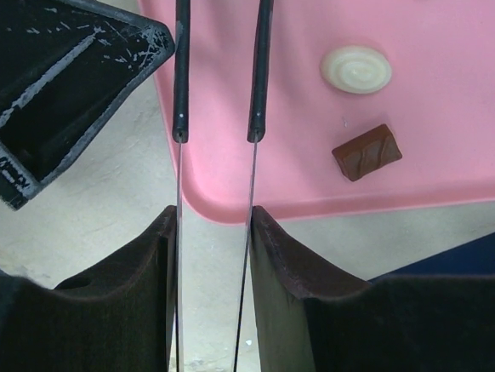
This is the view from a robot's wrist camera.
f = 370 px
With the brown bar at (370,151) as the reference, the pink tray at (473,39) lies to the right in the picture.
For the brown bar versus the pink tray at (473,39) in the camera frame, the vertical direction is down.
